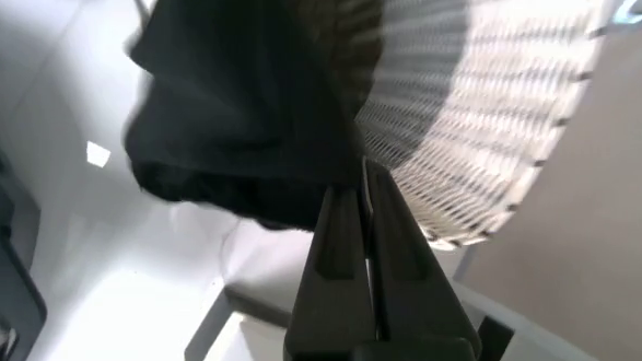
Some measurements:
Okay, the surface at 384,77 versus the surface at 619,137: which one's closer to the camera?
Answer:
The surface at 384,77.
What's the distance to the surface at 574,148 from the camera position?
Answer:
84.1 centimetres.
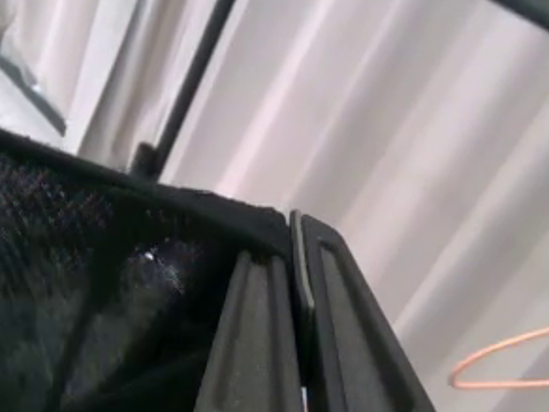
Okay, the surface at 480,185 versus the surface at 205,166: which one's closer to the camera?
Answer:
The surface at 480,185.
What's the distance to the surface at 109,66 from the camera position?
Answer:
188.7 centimetres.
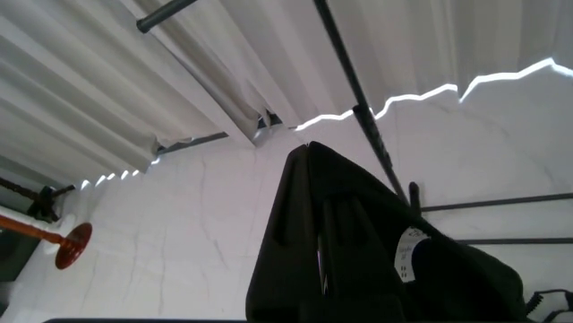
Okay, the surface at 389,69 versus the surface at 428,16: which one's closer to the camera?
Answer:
The surface at 428,16.
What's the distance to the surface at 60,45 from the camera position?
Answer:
159.7 centimetres.
